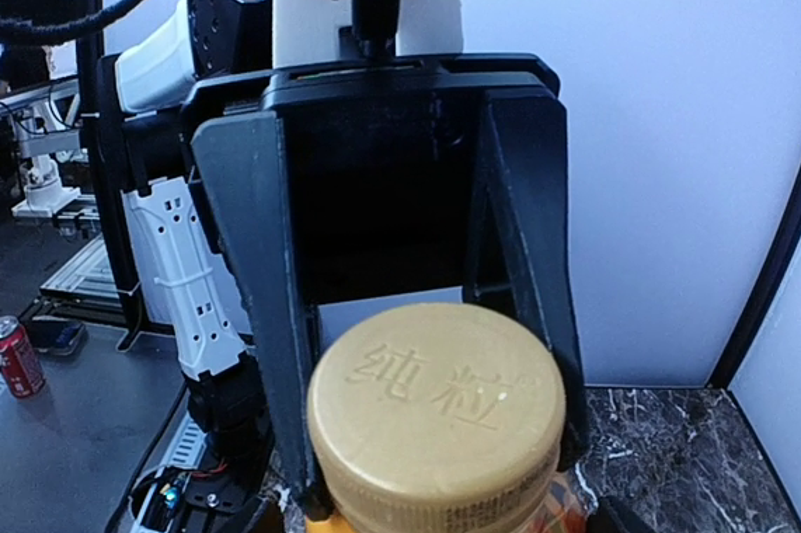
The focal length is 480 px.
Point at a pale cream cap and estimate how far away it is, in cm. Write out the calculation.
Position in the image: (438, 399)
Endpoints: (310, 434), (560, 434)
Apparent span = 560 - 310 = 250 px
Physical span ≈ 3.4 cm
Depth = focal length · physical span / apparent span = 480 · 3.4 / 250 = 6.5 cm
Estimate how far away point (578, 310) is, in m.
0.689
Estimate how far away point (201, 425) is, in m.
0.460
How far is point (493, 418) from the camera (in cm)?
6.3
